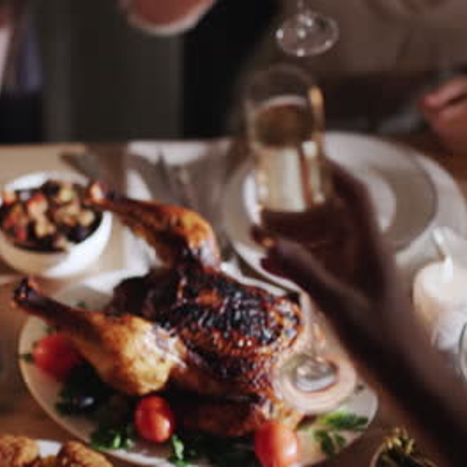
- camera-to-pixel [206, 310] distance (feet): 4.2
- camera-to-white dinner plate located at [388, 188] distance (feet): 4.9
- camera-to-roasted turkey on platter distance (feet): 4.2
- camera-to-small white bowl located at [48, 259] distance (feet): 4.6
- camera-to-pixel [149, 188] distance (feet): 5.0
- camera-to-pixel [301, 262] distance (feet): 4.3
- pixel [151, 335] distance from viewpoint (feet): 4.2
